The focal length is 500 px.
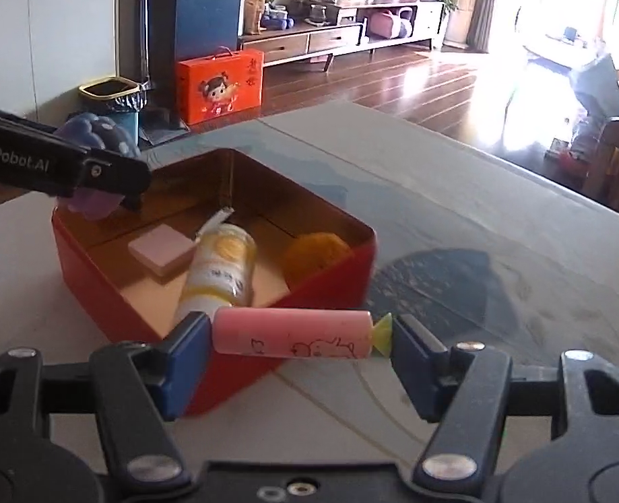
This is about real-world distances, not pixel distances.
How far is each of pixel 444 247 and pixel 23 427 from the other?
1.458 ft

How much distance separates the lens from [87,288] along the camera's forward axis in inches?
12.68

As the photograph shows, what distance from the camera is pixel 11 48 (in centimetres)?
158.3

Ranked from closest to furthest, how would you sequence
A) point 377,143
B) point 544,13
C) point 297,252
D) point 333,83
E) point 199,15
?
point 297,252 → point 377,143 → point 199,15 → point 333,83 → point 544,13

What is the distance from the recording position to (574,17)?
3871 mm

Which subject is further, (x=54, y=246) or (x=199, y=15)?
(x=199, y=15)

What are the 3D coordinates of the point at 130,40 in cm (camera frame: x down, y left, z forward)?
(-101.5, 87.6, 218.3)

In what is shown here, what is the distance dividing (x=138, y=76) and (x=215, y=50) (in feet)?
1.36

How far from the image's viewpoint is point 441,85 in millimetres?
3445

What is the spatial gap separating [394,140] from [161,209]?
35.2 centimetres

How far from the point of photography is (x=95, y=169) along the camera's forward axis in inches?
7.39

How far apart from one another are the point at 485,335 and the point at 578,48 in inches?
134.01

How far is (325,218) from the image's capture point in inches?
15.57

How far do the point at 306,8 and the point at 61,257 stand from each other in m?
3.08

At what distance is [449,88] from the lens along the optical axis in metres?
3.39

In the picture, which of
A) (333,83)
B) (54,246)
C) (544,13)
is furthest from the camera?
(544,13)

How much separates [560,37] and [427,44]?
1.29 m

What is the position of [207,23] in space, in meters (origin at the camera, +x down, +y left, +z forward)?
(-1.098, 0.495, 2.224)

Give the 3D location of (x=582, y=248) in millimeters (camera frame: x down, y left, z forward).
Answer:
(1, -300, 495)

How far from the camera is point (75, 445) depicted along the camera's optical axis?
0.859 feet

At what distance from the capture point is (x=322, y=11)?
9.795 ft

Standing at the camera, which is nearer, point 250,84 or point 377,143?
point 377,143
